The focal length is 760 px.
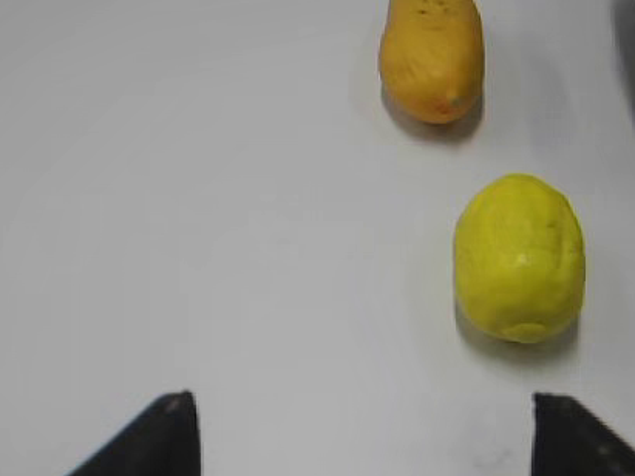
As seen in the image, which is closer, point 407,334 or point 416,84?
point 407,334

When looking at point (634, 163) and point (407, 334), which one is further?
point (634, 163)

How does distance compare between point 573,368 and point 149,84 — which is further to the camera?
point 149,84

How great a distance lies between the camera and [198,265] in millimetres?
399

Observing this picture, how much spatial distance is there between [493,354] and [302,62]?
24.3 cm

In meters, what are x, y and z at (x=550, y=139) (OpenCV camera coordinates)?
(0.133, -0.056, 0.431)

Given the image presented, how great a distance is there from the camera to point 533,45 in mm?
483

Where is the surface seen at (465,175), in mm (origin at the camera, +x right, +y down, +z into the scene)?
(83, -35, 421)

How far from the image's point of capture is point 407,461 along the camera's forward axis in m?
0.32

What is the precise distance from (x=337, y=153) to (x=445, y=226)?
3.27 inches

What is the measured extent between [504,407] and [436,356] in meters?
0.04

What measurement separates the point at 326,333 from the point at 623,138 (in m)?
0.20

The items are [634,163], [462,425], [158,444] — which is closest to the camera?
[158,444]

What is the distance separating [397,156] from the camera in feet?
1.43

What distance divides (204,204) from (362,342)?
0.417ft

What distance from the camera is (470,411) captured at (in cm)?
33.2

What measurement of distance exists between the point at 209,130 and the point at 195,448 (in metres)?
0.36

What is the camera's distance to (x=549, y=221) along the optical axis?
0.31 m

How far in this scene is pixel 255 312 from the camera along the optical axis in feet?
1.24

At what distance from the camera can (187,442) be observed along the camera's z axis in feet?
0.37

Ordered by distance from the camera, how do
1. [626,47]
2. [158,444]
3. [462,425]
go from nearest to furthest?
1. [158,444]
2. [462,425]
3. [626,47]

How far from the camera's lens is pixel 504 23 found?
0.50 metres

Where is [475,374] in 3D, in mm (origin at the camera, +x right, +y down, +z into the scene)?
(72, 62, 342)
